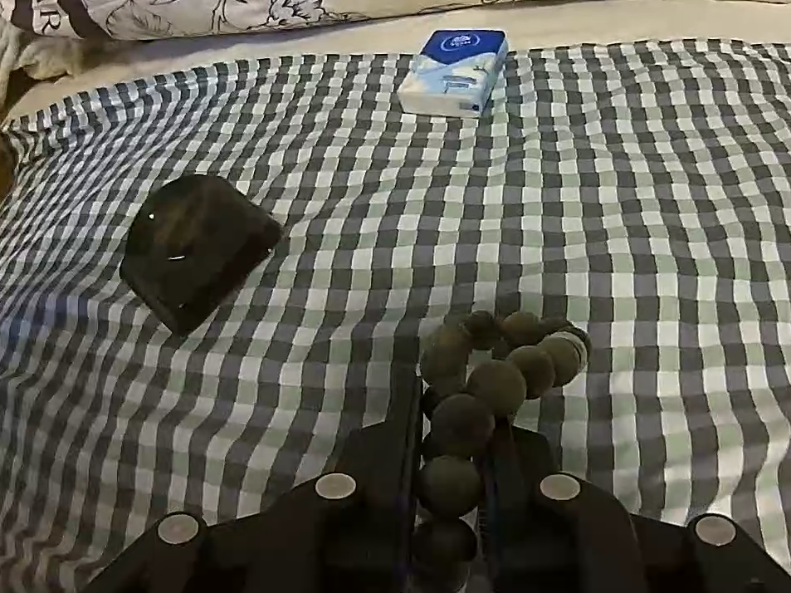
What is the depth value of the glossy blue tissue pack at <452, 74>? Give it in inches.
Roughly 11.8 inches from the viewpoint.

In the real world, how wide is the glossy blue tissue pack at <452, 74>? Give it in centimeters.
Something like 5.7 centimeters.

